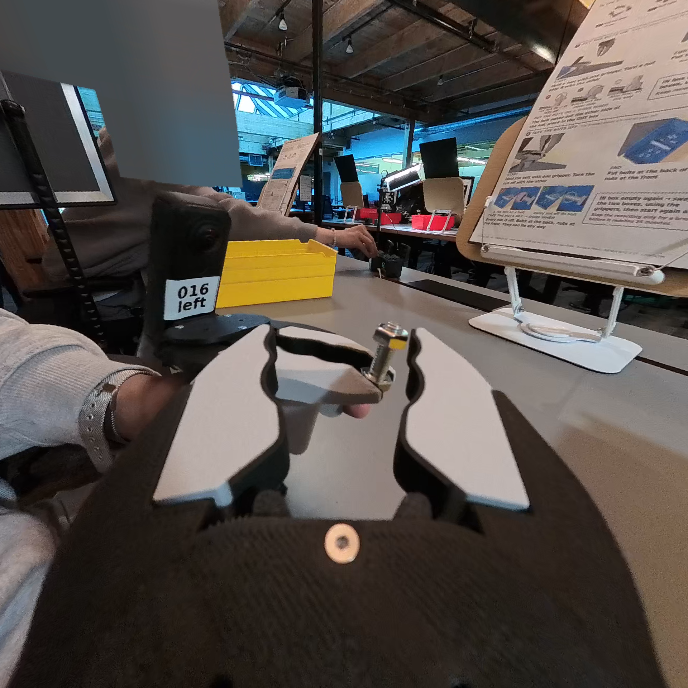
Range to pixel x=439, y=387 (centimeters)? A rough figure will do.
9 centimeters.
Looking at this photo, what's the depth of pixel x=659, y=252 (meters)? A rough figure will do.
0.33 meters.
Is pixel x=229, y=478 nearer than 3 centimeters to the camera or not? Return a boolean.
False
